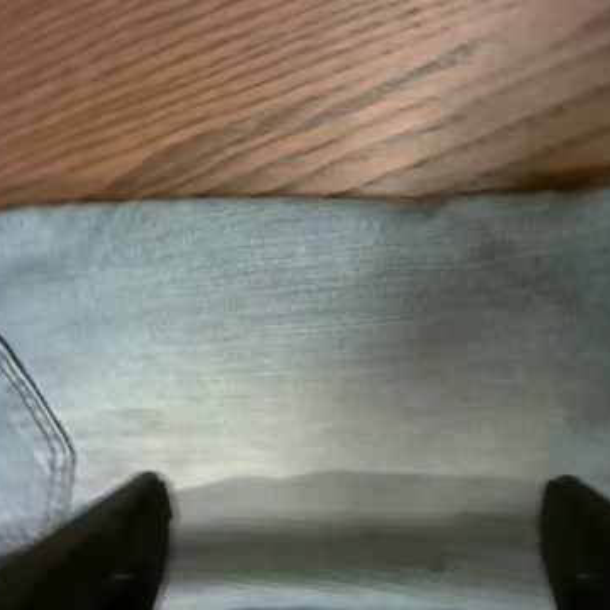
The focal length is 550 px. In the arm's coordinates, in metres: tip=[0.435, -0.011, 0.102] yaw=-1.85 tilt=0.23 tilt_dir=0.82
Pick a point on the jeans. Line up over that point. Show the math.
Jeans: pixel (365, 361)
Spot straight below the gripper: (419, 305)
Gap right in the image ≈ -0.019 m
Gap up in the image ≈ -0.024 m
Image right, in the arm's axes = (cos(yaw), sin(yaw)) = (cos(-1.85), sin(-1.85)) = (-0.276, -0.961)
Image up, in the arm's axes = (-sin(yaw), cos(yaw)) = (0.961, -0.276)
Move = gap right * image right + gap up * image up = -0.019 * (-0.276, -0.961) + (-0.024) * (0.961, -0.276) = (-0.018, 0.025) m
Goal = tip + move = (0.435, -0.011) + (-0.018, 0.025) = (0.417, 0.014) m
Length of the move = sqrt((-0.018)^2 + 0.025^2) = 0.031 m
Lined up before the move (within 0.02 m)? 0.031 >= 0.02, so no
